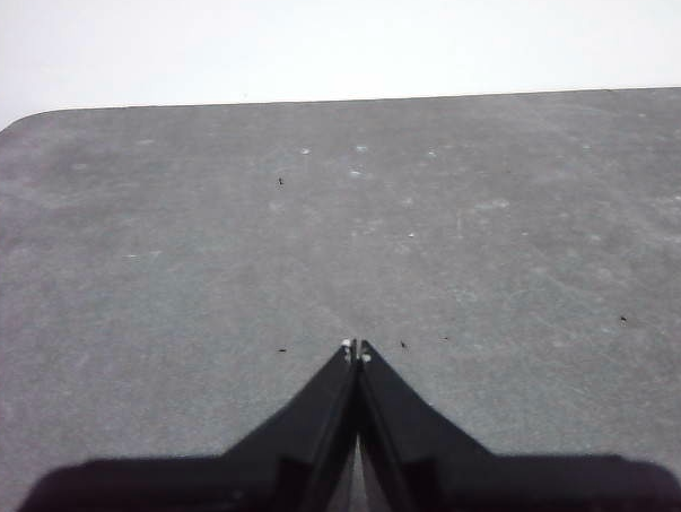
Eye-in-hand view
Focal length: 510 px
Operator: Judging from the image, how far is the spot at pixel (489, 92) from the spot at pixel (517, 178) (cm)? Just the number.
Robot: 29.3
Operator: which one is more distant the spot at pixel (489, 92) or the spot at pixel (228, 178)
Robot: spot at pixel (489, 92)
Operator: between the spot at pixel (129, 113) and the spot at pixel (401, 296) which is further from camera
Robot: spot at pixel (129, 113)
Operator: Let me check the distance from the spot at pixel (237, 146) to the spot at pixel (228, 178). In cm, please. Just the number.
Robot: 8.8
